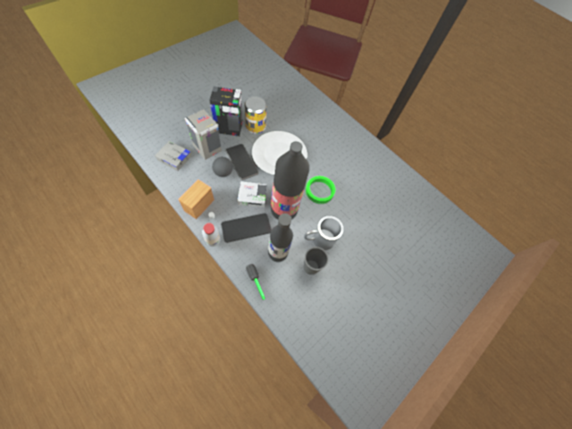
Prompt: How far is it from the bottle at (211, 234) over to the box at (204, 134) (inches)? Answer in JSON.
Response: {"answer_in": 12.5}

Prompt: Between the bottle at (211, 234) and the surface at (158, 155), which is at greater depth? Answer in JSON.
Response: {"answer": "surface at (158, 155)"}

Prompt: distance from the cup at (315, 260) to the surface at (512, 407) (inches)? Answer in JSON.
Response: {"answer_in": 58.8}

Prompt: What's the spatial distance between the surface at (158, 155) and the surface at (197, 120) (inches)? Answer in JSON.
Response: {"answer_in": 7.0}

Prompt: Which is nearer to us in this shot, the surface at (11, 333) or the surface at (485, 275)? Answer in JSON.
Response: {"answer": "surface at (485, 275)"}

